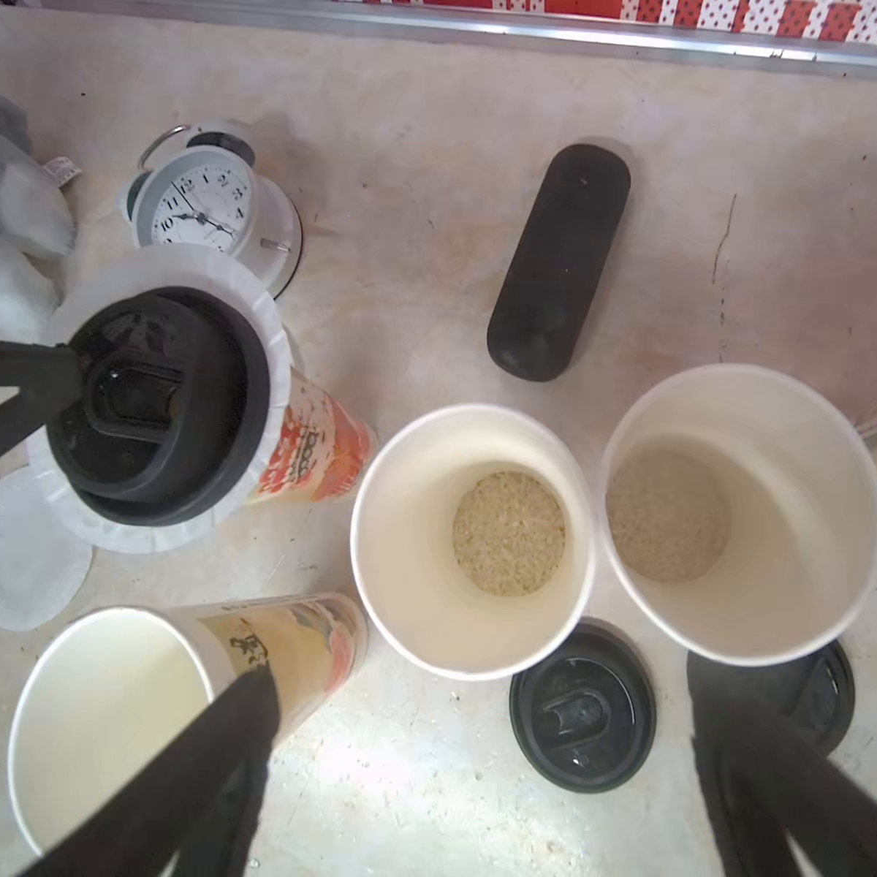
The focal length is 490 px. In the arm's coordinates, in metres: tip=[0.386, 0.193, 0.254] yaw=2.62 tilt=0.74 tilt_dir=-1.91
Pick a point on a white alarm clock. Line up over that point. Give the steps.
White alarm clock: pixel (202, 199)
Going straight down, the gripper lands at: (515, 651)
Gap right in the picture ≈ -0.246 m
Gap up in the picture ≈ 0.280 m
Picture right, in the arm's axes = (cos(yaw), sin(yaw)) = (cos(2.62), sin(2.62)) = (-0.867, 0.498)
Picture up, in the arm's axes = (-sin(yaw), cos(yaw)) = (-0.498, -0.867)
Move = gap right × picture right + gap up × picture up = -0.246 × (-0.867, 0.498) + 0.280 × (-0.498, -0.867) = (0.074, -0.365) m
Target = tip + move = (0.386, 0.193) + (0.074, -0.365) = (0.460, -0.172) m
Distance to move = √(0.074² + (-0.365)²) = 0.372 m
Lined up before the move (within 0.02 m)? 0.372 ≥ 0.02, so no
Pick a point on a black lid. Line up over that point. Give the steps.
Black lid: pixel (153, 443)
Going straight down, the gripper lands at: (515, 651)
Gap right in the picture ≈ -0.134 m
Gap up in the picture ≈ 0.067 m
Picture right, in the arm's axes = (cos(yaw), sin(yaw)) = (cos(2.62), sin(2.62)) = (-0.867, 0.498)
Picture up, in the arm's axes = (-sin(yaw), cos(yaw)) = (-0.498, -0.867)
Move = gap right × picture right + gap up × picture up = -0.134 × (-0.867, 0.498) + 0.067 × (-0.498, -0.867) = (0.083, -0.125) m
Target = tip + move = (0.386, 0.193) + (0.083, -0.125) = (0.469, 0.068) m
Distance to move = √(0.083² + (-0.125)²) = 0.150 m
Lined up before the move (within 0.02 m)? 0.150 ≥ 0.02, so no
